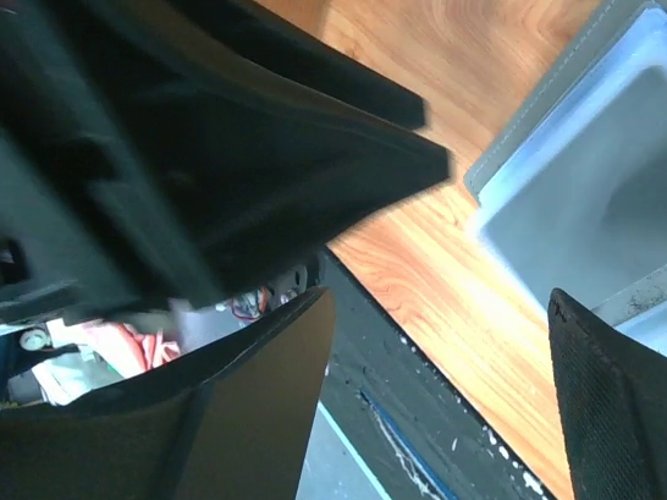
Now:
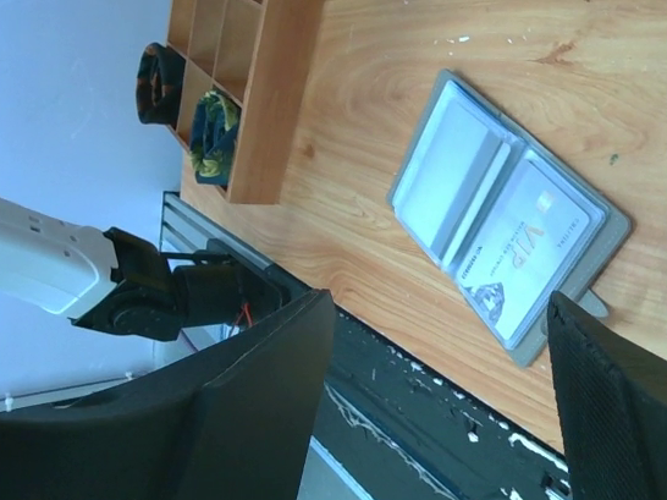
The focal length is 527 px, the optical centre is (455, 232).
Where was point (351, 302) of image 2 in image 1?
[421, 334]
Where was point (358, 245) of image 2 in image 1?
[439, 260]
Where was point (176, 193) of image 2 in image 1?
hidden
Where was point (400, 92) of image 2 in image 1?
[570, 26]
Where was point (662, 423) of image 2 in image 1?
on the gripper
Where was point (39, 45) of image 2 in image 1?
out of view
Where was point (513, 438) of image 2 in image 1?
out of view
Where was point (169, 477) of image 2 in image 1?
on the gripper
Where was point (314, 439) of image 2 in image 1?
[353, 448]
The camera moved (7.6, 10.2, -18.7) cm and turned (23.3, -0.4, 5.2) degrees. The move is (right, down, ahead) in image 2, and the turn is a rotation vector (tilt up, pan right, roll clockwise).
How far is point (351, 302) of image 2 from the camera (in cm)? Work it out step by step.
In image 1: (421, 334)
Lens distortion: small
With the camera's turn undone = (421, 334) rotated by (-23.3, 0.4, -5.2) degrees = (441, 594)
Shift in y = 594 - 302 = 292 px
Pixels from centre = 594 - 232 = 362 px
Depth = (focal length * move down - pixels from centre * move ahead) / shift = (527 * 10.2 - 362 * (-18.7)) / 292 = (5375.4 - (-6769.4)) / 292 = 12144.8 / 292 = 41.6 cm
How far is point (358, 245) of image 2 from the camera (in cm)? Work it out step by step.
In image 1: (439, 260)
Lens distortion: small
With the camera's turn undone = (439, 260) rotated by (-23.3, 0.4, -5.2) degrees = (455, 494)
Shift in y = 494 - 245 = 249 px
Pixels from centre = 494 - 232 = 262 px
Depth = (focal length * move down - pixels from centre * move ahead) / shift = (527 * 10.2 - 262 * (-18.7)) / 249 = (5375.4 - (-4899.4)) / 249 = 10274.8 / 249 = 41.3 cm
